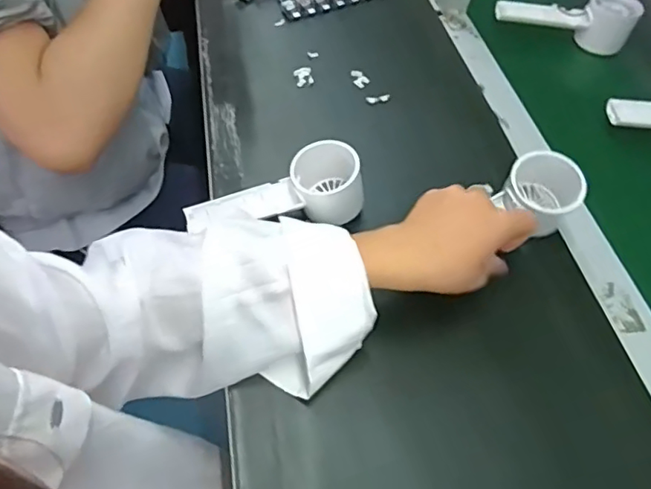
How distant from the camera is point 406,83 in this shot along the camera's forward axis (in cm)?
60.1

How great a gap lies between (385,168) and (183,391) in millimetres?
285

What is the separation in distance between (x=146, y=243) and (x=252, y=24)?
38.0 cm

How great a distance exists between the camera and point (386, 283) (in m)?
0.395

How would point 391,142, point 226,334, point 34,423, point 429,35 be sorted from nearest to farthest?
1. point 34,423
2. point 226,334
3. point 391,142
4. point 429,35

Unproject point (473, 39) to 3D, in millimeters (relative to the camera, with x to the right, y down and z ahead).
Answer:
(183, -253, 673)

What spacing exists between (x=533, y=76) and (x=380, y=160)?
1.013 ft

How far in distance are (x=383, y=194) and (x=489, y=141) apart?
132 millimetres

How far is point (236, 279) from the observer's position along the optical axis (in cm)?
38.0

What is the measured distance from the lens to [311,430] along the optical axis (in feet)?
1.295

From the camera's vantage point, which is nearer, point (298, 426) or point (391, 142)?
point (298, 426)

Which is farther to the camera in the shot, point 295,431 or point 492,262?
point 492,262

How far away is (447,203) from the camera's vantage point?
413 mm

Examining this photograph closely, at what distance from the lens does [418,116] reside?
0.582 meters

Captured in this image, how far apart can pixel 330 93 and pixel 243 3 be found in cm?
20.6

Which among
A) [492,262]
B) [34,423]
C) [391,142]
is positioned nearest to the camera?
[34,423]

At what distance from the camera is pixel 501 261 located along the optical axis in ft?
1.482

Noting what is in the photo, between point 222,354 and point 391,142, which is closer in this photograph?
point 222,354

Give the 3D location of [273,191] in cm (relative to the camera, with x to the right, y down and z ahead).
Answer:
(-4.6, -4.8, 48.5)

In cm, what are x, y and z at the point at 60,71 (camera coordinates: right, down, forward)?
(-21.2, -13.8, 41.6)

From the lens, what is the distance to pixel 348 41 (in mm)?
645

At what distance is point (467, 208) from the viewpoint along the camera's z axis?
1.344 feet

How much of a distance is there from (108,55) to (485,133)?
1.248ft
